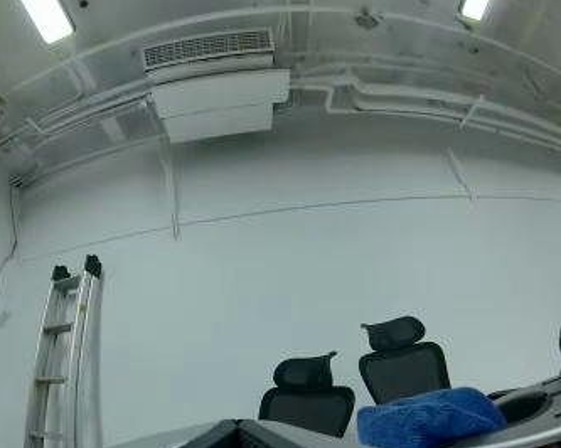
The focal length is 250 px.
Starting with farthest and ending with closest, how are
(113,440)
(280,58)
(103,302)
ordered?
1. (280,58)
2. (103,302)
3. (113,440)

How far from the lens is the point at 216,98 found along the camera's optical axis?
2.041 meters

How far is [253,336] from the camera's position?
1530 mm

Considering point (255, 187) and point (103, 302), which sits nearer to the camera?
point (103, 302)

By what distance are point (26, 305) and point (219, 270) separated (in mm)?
1789

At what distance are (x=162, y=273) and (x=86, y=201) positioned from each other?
1.247 meters

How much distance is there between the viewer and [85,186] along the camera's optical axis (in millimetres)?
2228

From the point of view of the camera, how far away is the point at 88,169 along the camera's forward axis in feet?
7.721

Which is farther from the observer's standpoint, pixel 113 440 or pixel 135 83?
pixel 135 83

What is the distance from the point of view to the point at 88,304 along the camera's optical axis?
1.446 metres

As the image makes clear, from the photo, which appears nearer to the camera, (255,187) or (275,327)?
(275,327)

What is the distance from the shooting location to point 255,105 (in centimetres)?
218.6

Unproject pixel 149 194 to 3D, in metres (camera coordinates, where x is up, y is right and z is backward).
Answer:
(0.314, -1.177, -2.176)

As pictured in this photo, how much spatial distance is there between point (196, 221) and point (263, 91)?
120.3 centimetres

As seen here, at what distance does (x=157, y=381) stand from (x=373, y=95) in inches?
113.07

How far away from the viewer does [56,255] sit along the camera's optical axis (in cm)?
178.0

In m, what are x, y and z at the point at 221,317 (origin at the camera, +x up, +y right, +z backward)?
(-0.621, -0.391, -1.590)

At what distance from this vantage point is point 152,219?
6.636 ft

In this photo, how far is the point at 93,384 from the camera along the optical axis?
120.3cm

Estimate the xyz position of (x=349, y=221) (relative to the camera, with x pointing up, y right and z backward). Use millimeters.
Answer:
(30, 548, -2065)

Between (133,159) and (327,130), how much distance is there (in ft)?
6.542

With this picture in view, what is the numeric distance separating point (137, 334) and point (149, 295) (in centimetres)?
30.2

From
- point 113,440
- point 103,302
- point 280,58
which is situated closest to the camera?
point 113,440
